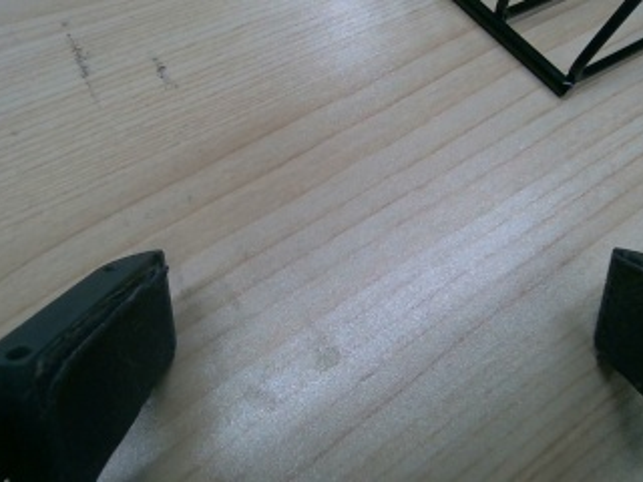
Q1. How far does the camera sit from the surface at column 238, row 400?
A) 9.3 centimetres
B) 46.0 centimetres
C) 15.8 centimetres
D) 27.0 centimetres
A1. A

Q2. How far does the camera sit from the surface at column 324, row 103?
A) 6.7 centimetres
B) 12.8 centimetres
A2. B

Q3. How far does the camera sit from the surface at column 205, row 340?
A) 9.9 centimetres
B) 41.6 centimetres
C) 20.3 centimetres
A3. A

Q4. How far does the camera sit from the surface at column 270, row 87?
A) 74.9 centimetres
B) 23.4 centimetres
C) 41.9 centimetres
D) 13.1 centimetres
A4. D

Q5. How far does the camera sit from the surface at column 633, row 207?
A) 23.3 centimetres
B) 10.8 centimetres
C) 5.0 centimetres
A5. B

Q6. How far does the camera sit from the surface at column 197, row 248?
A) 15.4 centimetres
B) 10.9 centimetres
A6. B

